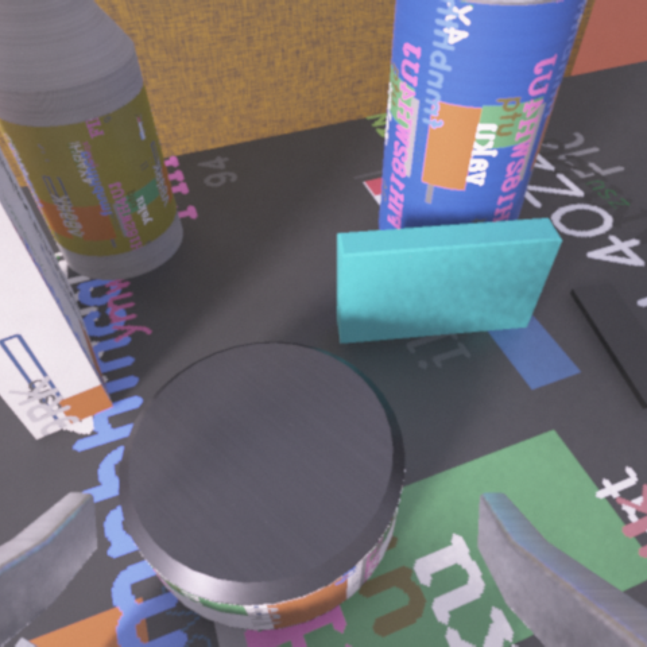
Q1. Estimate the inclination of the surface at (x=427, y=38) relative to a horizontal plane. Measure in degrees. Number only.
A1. 90

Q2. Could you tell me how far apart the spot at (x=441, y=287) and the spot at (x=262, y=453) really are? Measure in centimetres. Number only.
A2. 9.7

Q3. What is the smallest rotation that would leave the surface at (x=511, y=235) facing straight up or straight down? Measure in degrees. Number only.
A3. 2

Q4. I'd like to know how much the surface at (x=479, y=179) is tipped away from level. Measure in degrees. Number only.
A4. 90

